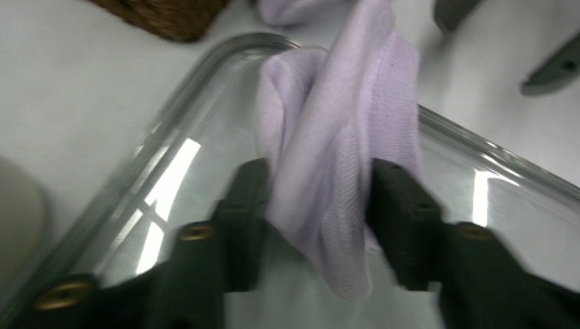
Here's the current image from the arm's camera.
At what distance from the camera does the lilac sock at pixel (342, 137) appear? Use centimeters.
8.5

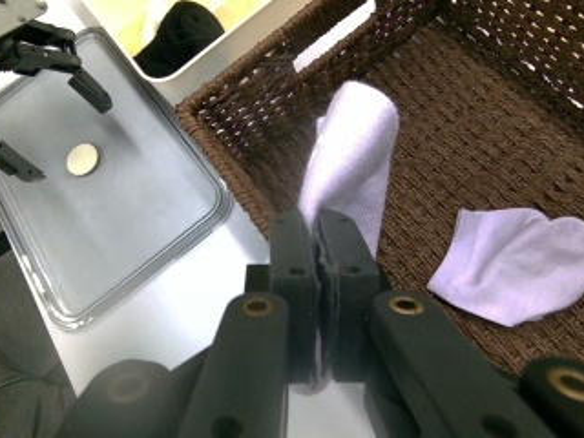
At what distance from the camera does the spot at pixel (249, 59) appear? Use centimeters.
26.2

